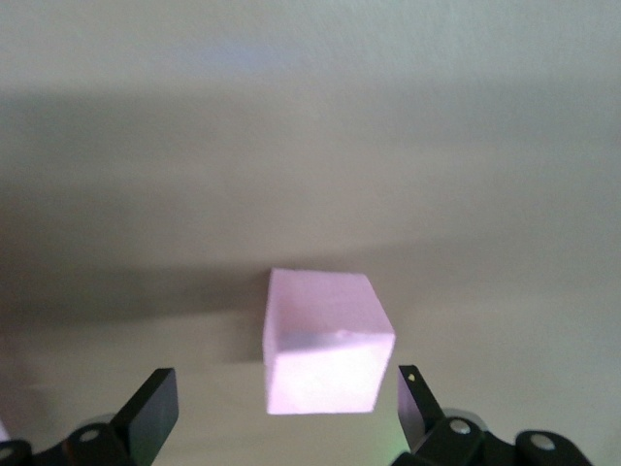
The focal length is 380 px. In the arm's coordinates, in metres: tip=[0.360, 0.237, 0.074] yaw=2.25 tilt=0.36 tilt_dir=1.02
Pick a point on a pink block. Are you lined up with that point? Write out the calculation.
Pink block: at (328, 334)
Going straight down, the gripper lands at: (283, 330)
Gap right in the image: about 0.022 m
Gap up in the image: about -0.002 m
Image right, in the arm's axes = (cos(yaw), sin(yaw)) = (cos(2.25), sin(2.25)) = (-0.628, 0.778)
Image up, in the arm's axes = (-sin(yaw), cos(yaw)) = (-0.778, -0.628)
Move = gap right * image right + gap up * image up = 0.022 * (-0.628, 0.778) + (-0.002) * (-0.778, -0.628) = (-0.012, 0.018) m
Goal = tip + move = (0.360, 0.237) + (-0.012, 0.018) = (0.348, 0.255) m
Length of the move = sqrt((-0.012)^2 + 0.018^2) = 0.022 m
Lined up (within 0.02 m)? 0.022 >= 0.02, so no
